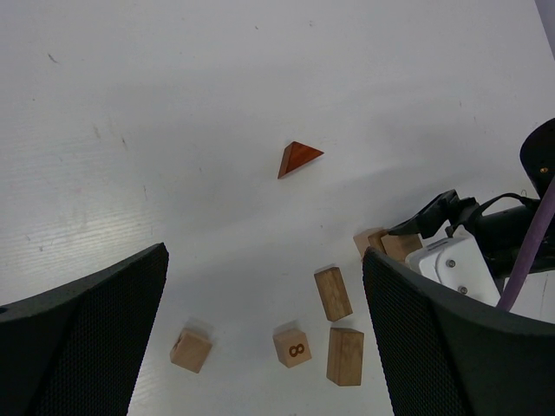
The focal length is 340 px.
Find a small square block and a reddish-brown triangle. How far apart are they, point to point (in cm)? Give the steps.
Small square block: pixel (291, 342), depth ≈ 36.8 cm
Reddish-brown triangle: pixel (297, 153), depth ≈ 40.1 cm
Difference across the image ≈ 21.1 cm
Depth difference = 40.1 - 36.8 = 3.3 cm
Straight-line distance = sqrt(difference across the image^2 + depth difference^2) = sqrt(21.1^2 + 3.3^2) = 21.4 cm
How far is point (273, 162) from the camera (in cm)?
42.0
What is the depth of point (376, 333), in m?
0.13
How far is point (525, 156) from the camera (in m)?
0.23
